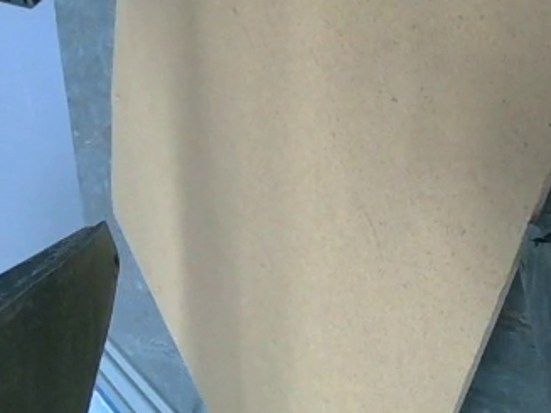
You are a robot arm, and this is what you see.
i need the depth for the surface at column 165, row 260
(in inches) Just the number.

15.9

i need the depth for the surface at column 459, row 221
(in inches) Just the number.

8.0

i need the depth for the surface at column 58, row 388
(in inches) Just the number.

4.7

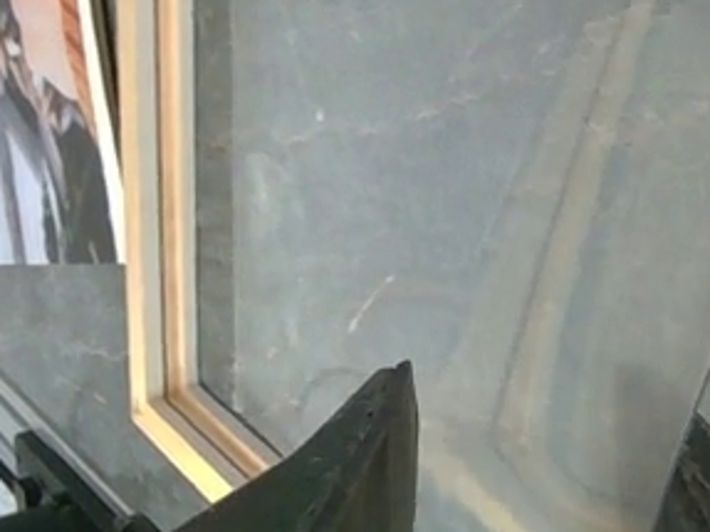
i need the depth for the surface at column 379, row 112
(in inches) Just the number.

11.9

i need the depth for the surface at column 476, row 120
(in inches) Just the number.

10.5

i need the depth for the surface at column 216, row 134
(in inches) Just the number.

15.4

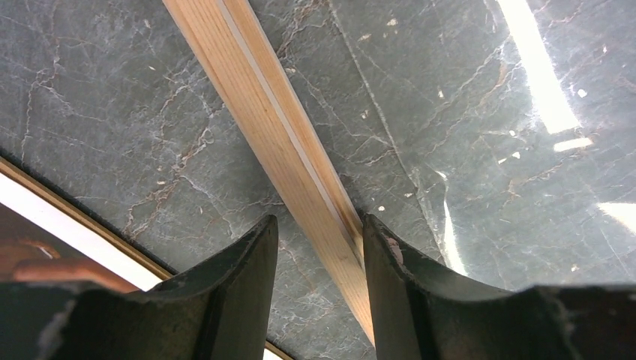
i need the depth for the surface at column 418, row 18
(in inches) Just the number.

4.5

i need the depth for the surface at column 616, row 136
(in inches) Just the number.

5.1

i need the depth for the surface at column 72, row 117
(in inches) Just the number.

5.3

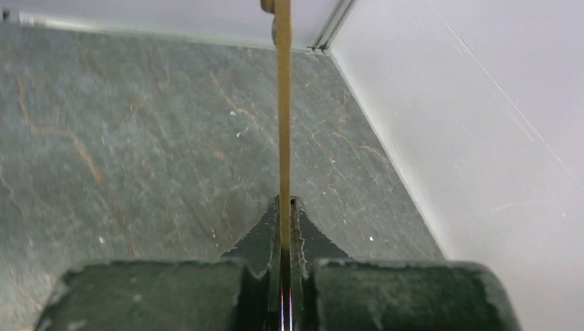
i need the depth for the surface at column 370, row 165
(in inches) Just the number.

24.9

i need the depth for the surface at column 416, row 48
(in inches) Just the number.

24.6

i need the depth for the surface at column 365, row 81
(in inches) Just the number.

29.1

